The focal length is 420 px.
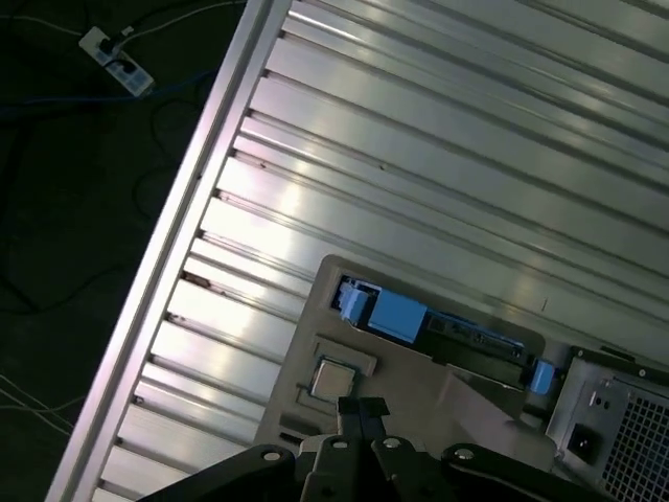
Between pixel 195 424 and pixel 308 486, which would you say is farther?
pixel 195 424

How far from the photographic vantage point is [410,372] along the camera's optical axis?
1.206 feet

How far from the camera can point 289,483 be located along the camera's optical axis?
10.8 cm

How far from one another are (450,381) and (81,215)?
1178 millimetres

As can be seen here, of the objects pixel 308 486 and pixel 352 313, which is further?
pixel 352 313

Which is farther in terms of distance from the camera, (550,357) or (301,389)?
(550,357)

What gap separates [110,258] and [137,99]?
1.529ft

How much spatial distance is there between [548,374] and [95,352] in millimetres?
1260

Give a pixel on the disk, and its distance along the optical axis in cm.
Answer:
[397,313], 21.7 cm

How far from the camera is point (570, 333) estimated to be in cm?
38.2

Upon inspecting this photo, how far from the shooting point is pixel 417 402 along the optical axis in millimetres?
368

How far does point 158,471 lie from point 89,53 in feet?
4.120

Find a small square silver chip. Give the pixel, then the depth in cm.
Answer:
[333,381], 35.3 cm

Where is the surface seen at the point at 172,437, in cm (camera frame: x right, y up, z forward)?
(-14.4, -16.2, 36.9)

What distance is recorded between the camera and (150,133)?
1.189 meters

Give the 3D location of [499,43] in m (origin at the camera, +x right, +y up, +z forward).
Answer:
(0.156, 0.201, 0.386)

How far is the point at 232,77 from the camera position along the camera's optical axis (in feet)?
1.235

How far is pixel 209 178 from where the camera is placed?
375 millimetres

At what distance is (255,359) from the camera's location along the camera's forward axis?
1.221 feet
